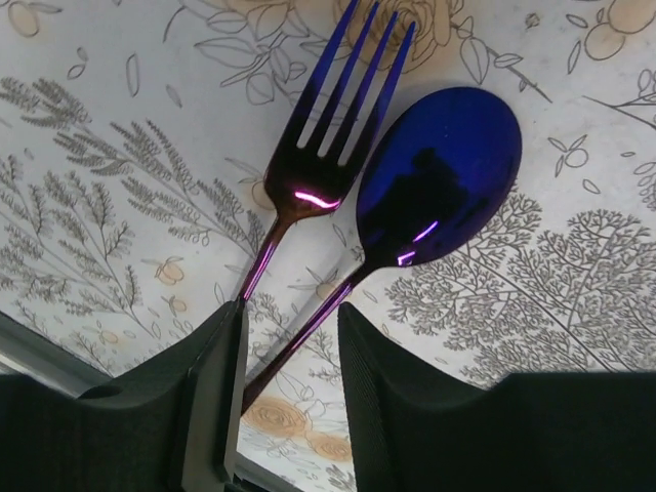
Say which is more distant from the camera: the spot at pixel (546, 218) or the spot at pixel (366, 444).
spot at pixel (546, 218)
how far away is the spot at pixel (636, 166) from the spot at pixel (174, 313)
[centimetres] Number only.
17.7
distance from camera to the spot at pixel (636, 166)? [centimetres] Number only.
12.6
quick check: the spot at pixel (652, 289) or the spot at pixel (544, 117) closer to cam?
spot at pixel (544, 117)
Looking at this photo, what's the depth of the spot at pixel (174, 313)? [centimetres] Number only.
19.6
